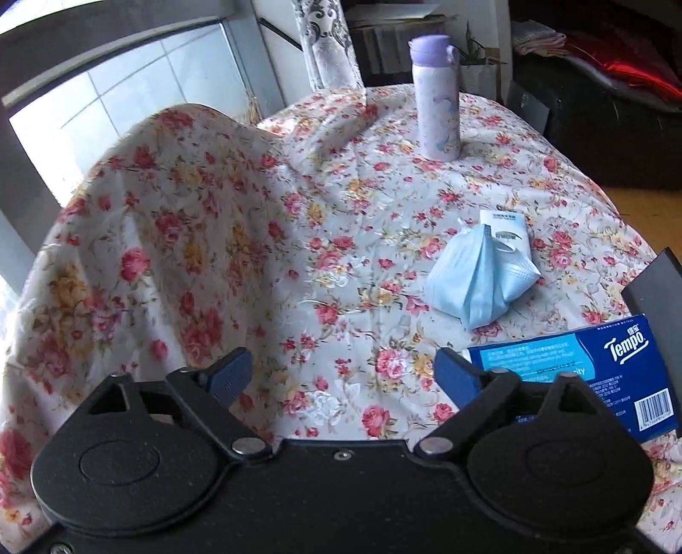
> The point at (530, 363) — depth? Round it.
0.16 m
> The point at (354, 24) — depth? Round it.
0.62 m
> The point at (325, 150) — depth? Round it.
0.47 m
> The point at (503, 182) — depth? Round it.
0.36 m
